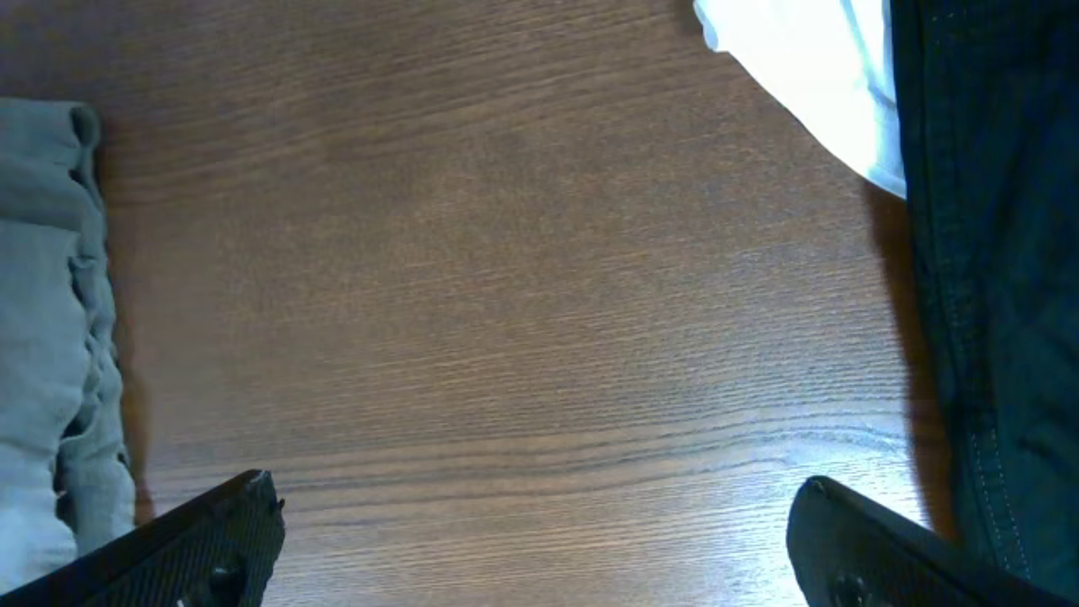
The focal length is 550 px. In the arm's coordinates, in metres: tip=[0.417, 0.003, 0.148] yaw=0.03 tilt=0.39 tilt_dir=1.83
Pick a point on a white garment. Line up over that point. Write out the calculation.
White garment: at (811, 44)
Where the gripper would land: (567, 359)
Error right in the image ≈ 0.101 m
Error up in the image ≈ 0.136 m
Image right, in the arm's axes = (cos(yaw), sin(yaw)) = (cos(0.03), sin(0.03)) = (1.000, 0.030)
Image up, in the arm's axes = (-sin(yaw), cos(yaw)) = (-0.030, 1.000)
Move = error right × image right + error up × image up = 0.101 × (1.000, 0.030) + 0.136 × (-0.030, 1.000) = (0.097, 0.139) m
Target = tip + move = (0.417, 0.003) + (0.097, 0.139) = (0.514, 0.142) m
Length of the move = √(0.097² + 0.139²) = 0.169 m
Lined up before the move (within 0.02 m)? 0.169 ≥ 0.02, so no
